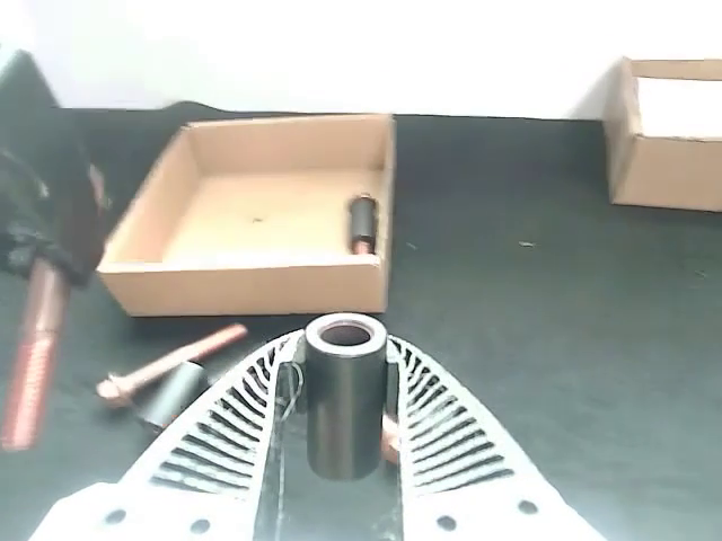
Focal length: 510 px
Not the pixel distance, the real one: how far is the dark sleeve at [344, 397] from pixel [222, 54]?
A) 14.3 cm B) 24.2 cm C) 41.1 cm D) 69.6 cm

C

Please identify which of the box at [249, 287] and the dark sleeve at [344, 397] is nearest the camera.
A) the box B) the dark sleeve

B

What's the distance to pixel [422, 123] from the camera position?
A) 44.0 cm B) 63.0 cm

A

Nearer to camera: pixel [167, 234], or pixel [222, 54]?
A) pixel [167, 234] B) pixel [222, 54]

A

